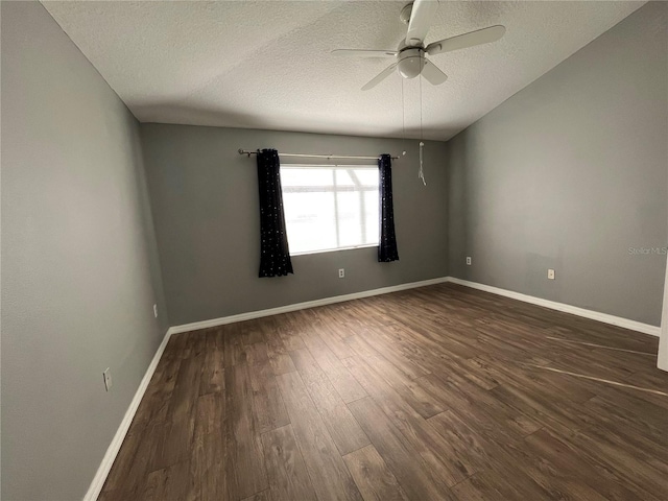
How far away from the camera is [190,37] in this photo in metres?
1.61

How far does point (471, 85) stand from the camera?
2.65 metres

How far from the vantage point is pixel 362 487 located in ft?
3.59

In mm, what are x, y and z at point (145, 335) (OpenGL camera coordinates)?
(-1509, -681, -2055)

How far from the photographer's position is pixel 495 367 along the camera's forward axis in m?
1.88

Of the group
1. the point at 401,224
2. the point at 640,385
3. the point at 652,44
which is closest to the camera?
the point at 640,385

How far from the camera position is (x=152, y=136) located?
2609 mm

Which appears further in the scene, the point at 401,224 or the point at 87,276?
the point at 401,224

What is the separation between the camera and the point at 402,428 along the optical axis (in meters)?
1.39

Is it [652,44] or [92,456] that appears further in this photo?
[652,44]

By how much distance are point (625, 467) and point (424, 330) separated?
150 centimetres

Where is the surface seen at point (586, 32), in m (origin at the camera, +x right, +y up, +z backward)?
(2.17, 1.88, -2.21)

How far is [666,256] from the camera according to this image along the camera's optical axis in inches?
82.4

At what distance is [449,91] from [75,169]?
10.3 ft

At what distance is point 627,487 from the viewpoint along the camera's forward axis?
3.39 ft

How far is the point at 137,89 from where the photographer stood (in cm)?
202

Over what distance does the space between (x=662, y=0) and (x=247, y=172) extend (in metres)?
3.73

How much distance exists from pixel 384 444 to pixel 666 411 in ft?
5.10

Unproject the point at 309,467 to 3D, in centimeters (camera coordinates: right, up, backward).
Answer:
(-11, -101, -120)

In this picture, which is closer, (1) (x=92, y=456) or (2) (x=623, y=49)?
(1) (x=92, y=456)

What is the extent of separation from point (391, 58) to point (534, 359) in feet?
8.67

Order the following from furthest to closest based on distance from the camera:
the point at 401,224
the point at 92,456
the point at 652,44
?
the point at 401,224
the point at 652,44
the point at 92,456

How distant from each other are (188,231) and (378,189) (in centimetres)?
247
